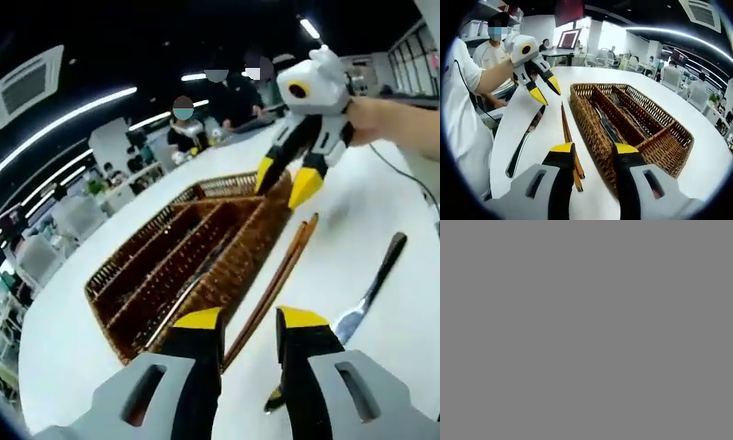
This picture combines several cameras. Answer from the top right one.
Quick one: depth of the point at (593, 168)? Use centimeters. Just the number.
14.1
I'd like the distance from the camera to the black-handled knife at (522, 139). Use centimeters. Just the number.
15.5
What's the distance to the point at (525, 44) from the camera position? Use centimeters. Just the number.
14.3
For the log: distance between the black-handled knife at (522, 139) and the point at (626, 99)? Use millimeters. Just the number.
309
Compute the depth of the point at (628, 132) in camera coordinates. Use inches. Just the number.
7.5
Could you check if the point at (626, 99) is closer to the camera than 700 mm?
yes
